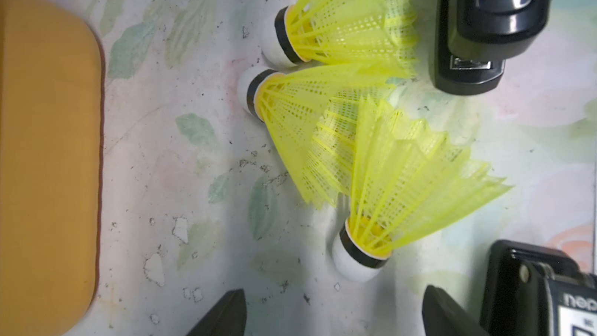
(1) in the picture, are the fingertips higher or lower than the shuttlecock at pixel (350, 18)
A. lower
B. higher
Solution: A.
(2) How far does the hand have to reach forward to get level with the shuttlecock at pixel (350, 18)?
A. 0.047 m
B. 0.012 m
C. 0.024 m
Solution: A.
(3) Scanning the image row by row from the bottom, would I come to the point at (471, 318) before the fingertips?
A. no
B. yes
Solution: B.
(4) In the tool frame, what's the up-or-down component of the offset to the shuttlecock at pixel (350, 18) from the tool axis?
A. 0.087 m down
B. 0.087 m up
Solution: B.
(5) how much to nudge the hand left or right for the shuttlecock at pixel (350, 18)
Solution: 0.006 m right
